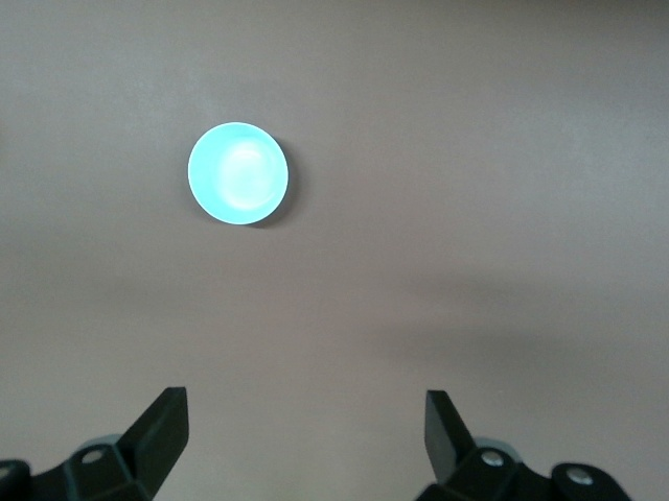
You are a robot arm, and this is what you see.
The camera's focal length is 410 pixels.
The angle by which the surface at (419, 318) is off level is 0°.
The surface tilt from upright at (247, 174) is 89°.
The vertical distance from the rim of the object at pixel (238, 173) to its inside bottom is 27 mm.
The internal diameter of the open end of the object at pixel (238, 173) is 113 mm.
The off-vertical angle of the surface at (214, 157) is 52°.
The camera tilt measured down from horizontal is 79°.
